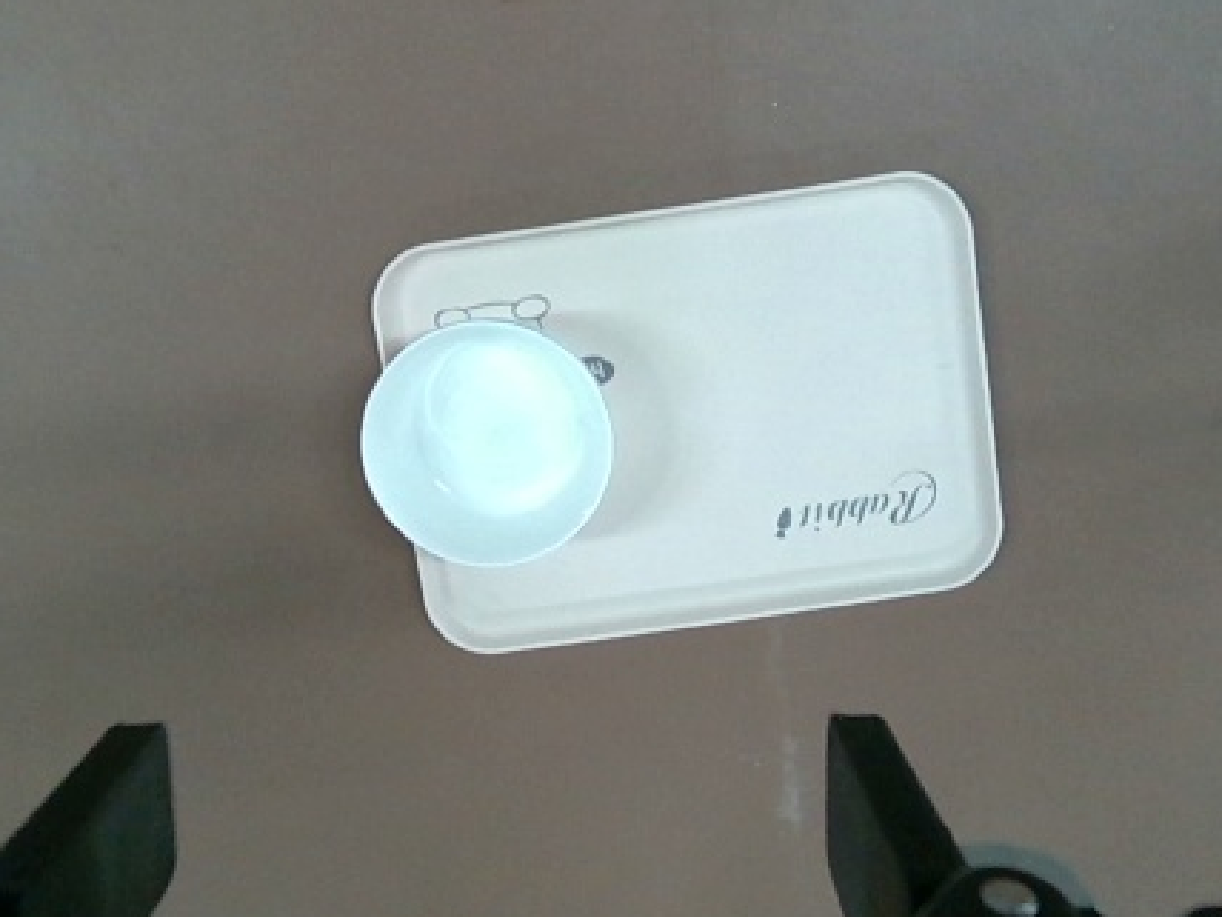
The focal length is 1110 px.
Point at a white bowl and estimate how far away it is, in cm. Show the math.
Pixel: (486, 421)
Endpoints: (364, 444), (612, 444)
Apparent size = 612 - 364 = 248 px
True size: about 11.9 cm
Depth = focal length * true size / apparent size = 1110 * 11.9 / 248 = 53.3 cm
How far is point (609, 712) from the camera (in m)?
0.599
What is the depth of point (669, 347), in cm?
57.1
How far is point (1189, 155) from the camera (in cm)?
55.6
